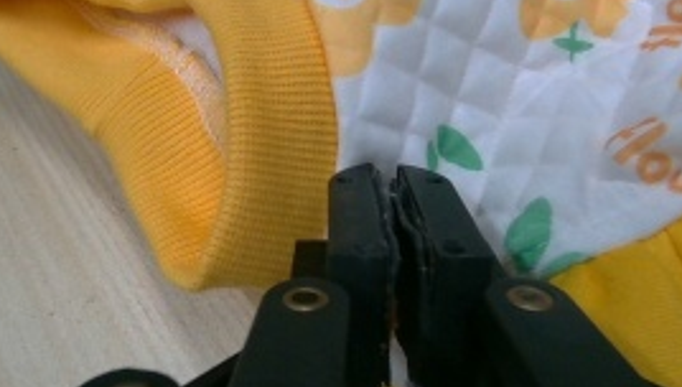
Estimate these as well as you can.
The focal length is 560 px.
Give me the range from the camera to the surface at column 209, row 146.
It's roughly 0.115 metres from the lens.

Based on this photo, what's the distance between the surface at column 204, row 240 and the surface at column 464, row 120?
Somewhere around 0.050 metres.

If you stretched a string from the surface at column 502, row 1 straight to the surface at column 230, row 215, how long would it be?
roughly 0.063 metres

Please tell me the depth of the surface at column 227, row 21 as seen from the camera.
About 0.090 metres from the camera.

